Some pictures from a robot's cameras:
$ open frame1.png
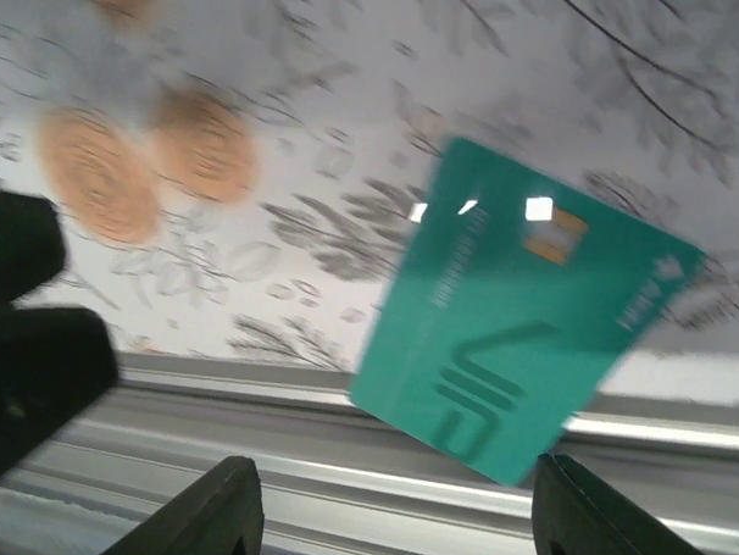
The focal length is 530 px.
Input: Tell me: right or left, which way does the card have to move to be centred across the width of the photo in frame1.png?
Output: left
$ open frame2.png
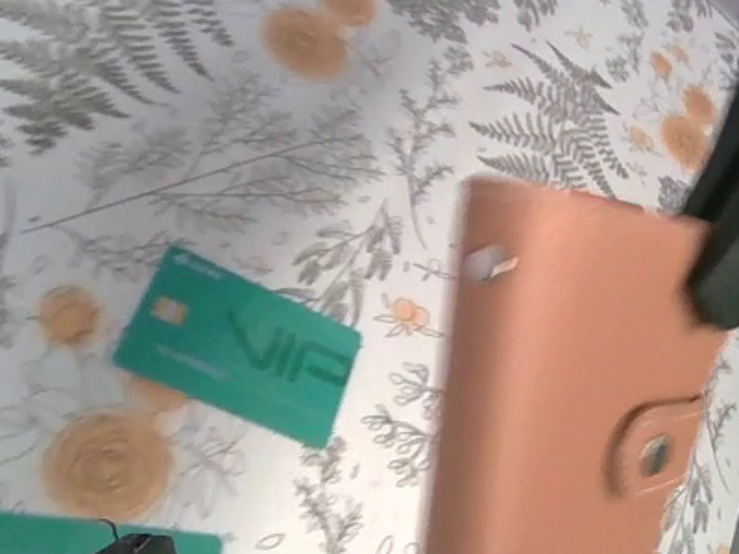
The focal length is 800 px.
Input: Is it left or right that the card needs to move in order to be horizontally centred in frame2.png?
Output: right
